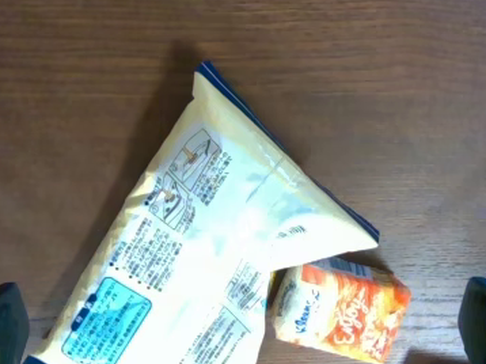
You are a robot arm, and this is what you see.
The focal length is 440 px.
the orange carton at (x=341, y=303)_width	7.7 centimeters
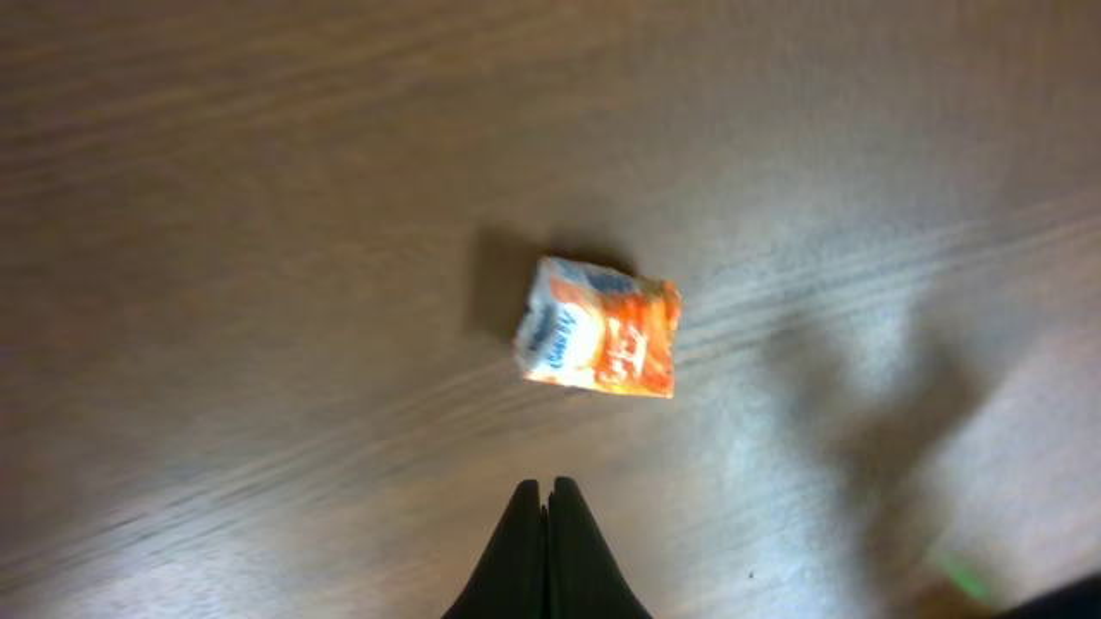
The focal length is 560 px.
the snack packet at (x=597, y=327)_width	6.7 centimeters
